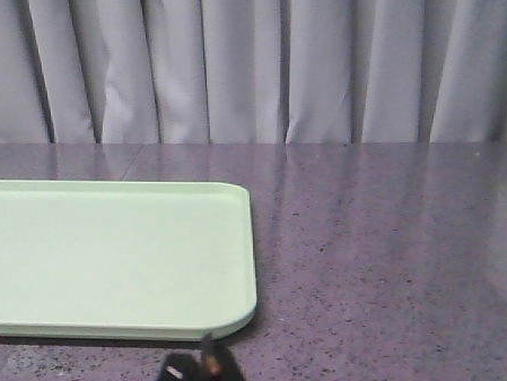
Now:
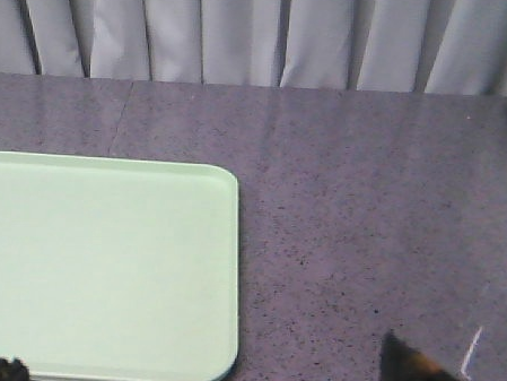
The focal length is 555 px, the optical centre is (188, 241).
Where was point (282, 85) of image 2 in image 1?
[288, 140]
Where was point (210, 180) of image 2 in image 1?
[220, 195]
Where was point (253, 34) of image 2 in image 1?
[256, 93]
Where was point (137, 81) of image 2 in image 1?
[146, 144]
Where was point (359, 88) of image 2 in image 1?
[364, 141]
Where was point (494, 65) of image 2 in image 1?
[494, 110]
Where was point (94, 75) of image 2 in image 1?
[105, 141]
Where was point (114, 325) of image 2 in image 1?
[119, 295]
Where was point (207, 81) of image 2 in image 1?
[214, 142]
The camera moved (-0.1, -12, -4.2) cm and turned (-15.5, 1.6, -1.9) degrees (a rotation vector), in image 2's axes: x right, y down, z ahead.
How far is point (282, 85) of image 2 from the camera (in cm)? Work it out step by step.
In image 1: (288, 140)
Lens distortion: small
Without the rotation = (288, 140) rotated by (15.5, -1.6, 1.9) degrees = (287, -23)
Shift in y = -23 - 85 = -108 px
Pixels from centre = -23 - 241 = -264 px
Depth = (focal length · move down - pixels from centre · move ahead) / shift = (555 · (-12) - (-264) · (-4.2)) / (-108) = (-6660 - 1108.8) / (-108) = -7768.8 / (-108) = 71.9 cm
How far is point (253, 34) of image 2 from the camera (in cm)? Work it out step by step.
In image 1: (256, 93)
Lens distortion: small
Without the rotation = (256, 93) rotated by (15.5, -1.6, 1.9) degrees = (256, -82)
Shift in y = -82 - 34 = -116 px
Pixels from centre = -82 - 241 = -323 px
Depth = (focal length · move down - pixels from centre · move ahead) / shift = (555 · (-12) - (-323) · (-4.2)) / (-116) = (-6660 - 1356.6) / (-116) = -8016.6 / (-116) = 69.1 cm
